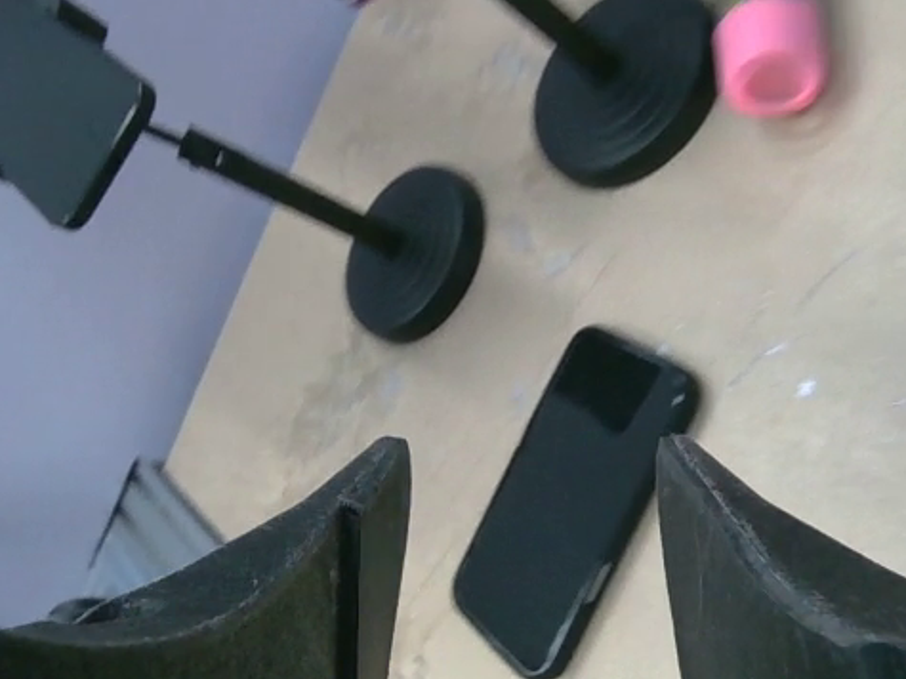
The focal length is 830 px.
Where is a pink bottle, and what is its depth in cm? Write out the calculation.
Location: (771, 29)
Edges: (726, 7), (817, 4)
Apparent span = sqrt((817 - 726)^2 + (7 - 4)^2) = 91 px
Real span ≈ 3.6 cm
Distance from the camera = focal length * real span / apparent span = 830 * 3.6 / 91 = 32.8 cm
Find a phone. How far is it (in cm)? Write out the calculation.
Location: (618, 401)
Edges: (494, 648), (647, 349)
Apparent span = sqrt((647 - 494)^2 + (648 - 349)^2) = 336 px
Real span ≈ 15.0 cm
Distance from the camera = focal length * real span / apparent span = 830 * 15.0 / 336 = 37.1 cm
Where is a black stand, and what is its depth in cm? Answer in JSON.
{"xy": [630, 79], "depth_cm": 40.4}
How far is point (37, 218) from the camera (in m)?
0.57
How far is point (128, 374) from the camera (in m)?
0.65
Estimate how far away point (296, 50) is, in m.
0.66
